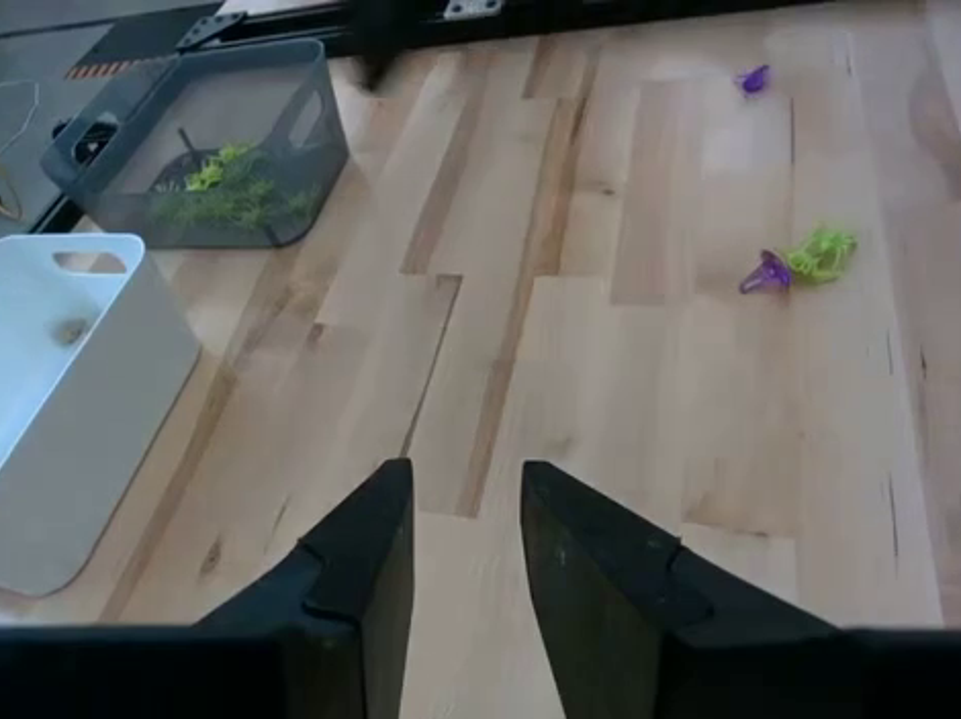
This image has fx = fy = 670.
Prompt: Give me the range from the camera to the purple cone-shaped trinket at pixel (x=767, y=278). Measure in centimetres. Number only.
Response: 34.4

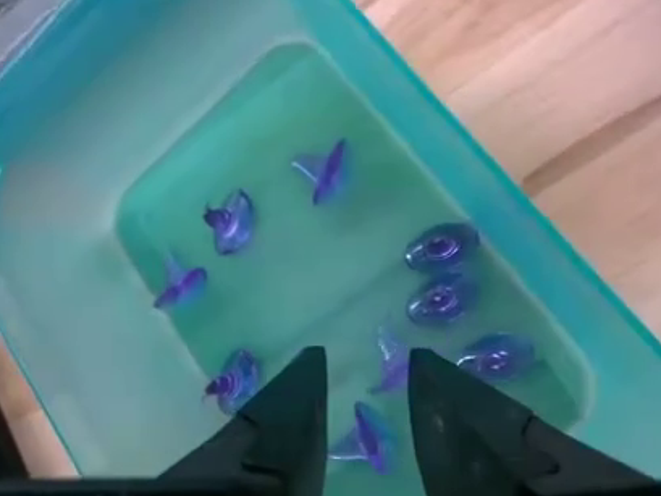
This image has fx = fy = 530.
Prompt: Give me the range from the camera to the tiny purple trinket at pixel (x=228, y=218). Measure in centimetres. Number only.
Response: 19.4

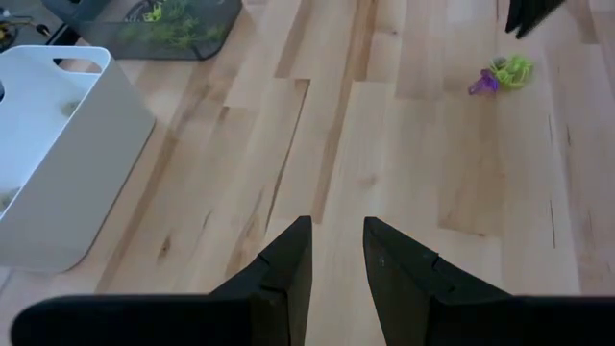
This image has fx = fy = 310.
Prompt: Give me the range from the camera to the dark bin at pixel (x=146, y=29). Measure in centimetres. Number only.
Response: 34.9

